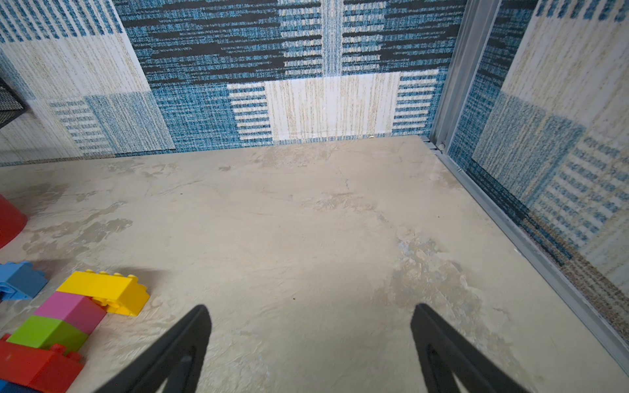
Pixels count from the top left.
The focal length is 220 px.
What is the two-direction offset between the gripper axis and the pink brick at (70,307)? 20.9 centimeters to the left / 8.0 centimeters down.
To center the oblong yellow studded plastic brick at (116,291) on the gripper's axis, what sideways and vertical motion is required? 17.7 centimeters to the left / 7.5 centimeters down.
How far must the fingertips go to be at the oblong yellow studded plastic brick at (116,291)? 20.7 centimeters.
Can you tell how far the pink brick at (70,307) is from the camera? 19.2 centimeters.
